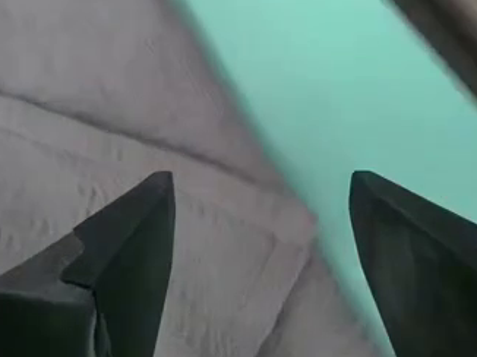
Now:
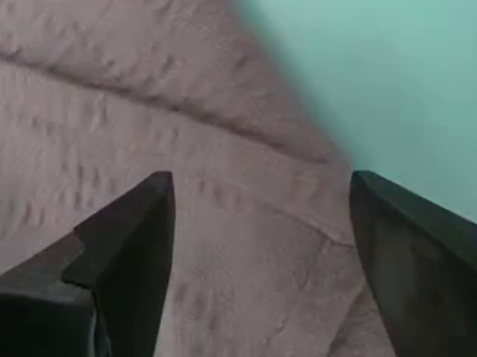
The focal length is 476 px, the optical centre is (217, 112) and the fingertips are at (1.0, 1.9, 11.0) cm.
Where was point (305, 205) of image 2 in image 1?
[264, 219]
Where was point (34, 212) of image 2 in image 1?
[49, 224]
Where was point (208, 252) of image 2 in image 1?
[191, 254]
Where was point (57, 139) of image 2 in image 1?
[78, 169]
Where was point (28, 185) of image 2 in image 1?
[48, 203]
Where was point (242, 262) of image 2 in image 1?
[216, 261]
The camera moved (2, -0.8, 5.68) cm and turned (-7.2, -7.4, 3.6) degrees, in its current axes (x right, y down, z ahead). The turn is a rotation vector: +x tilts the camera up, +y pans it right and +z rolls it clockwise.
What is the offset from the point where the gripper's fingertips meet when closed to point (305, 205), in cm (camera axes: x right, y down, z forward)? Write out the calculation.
Same point in image 1: (264, 219)
Lens distortion: small
With the camera's turn undone = (264, 219) rotated by (7.2, 7.4, -3.6) degrees = (331, 154)
Disparity in y = 154 - 205 = -51 px
Pixels from centre = 154 - 112 = 42 px
Depth = (focal length * move down - pixels from centre * move ahead) / disparity = (476 * (-0.8) - 42 * 5.68) / (-51) = (-380.8 - 238.56) / (-51) = -619.36 / (-51) = 12.1 cm
Right of the camera = (x - centre x) * depth / focal length = (305 - 217) * 12.1 / 476 = 2.2 cm
Down from the camera = (y - centre y) * depth / focal length = (205 - 112) * 12.1 / 476 = 2.4 cm
From the fingertips = (right, down, depth) - fingertips = (2.2, 2.4, 12.1) - (1.0, 1.9, 11.0) = (1.2, 0.5, 1.1) cm
If I closed now, would that point be between the fingertips? maybe
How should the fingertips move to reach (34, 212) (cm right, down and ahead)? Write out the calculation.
Same point in image 1: (49, 224)
Lens distortion: small
With the camera's turn undone = (49, 224) rotated by (7.2, 7.4, -3.6) degrees = (123, 167)
Disparity in x = 123 - 34 = 89 px
Pixels from centre = 123 - 217 = -94 px
Depth = (focal length * move right - pixels from centre * move ahead) / disparity = (476 * 2 - (-94) * 5.68) / 89 = (952 - (-533.92)) / 89 = 1485.92 / 89 = 16.7 cm
Right of the camera = (x - centre x) * depth / focal length = (34 - 217) * 16.7 / 476 = -6.4 cm
Down from the camera = (y - centre y) * depth / focal length = (212 - 112) * 16.7 / 476 = 3.5 cm
From the fingertips = (right, down, depth) - fingertips = (-6.4, 3.5, 16.7) - (1.0, 1.9, 11.0) = (-7.4, 1.6, 5.7) cm
If I closed now, would that point be between the fingertips? no
